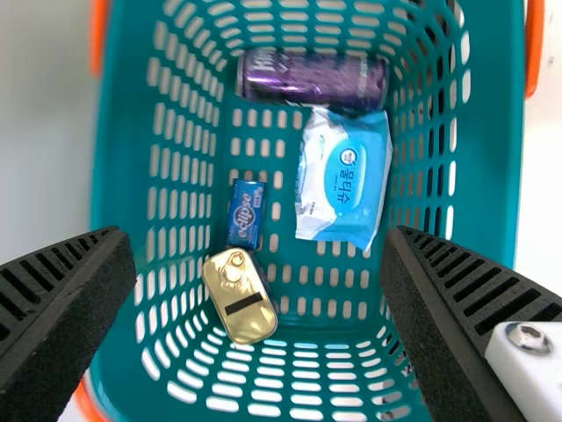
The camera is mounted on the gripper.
Question: Is the purple can at (312, 78) at less than 20 inches from the camera?
Answer: yes

Question: The small blue packet at (247, 214) from the purple can at (312, 78), distance in inches? Tell me briefly.
Answer: About 6.3 inches.

Question: How far does the gold-topped tin at (240, 295) lie from the point of view of this shot in inches? Answer in a sentence.
Answer: The depth is 14.0 inches.

Question: I want to know how far the wet wipes pack at (342, 181) is from the camera. In inches, please. Tell me briefly.
Answer: Around 14.4 inches.

Question: Work out whether point (116, 184) or point (268, 54) is the more distant one. Answer in a sentence.
Answer: Point (268, 54) is further away.

Question: Which is further into the scene, point (252, 123) or point (238, 348)? Answer in a sentence.
Answer: Point (252, 123) is more distant.

Question: The gold-topped tin at (240, 295) from the wet wipes pack at (342, 181), distance in inches? Tell me briefly.
Answer: Close to 6.4 inches.

Question: hey which is further back, the small blue packet at (247, 214) or point (144, 360)
Answer in a sentence.
Answer: The small blue packet at (247, 214) is the more distant one.

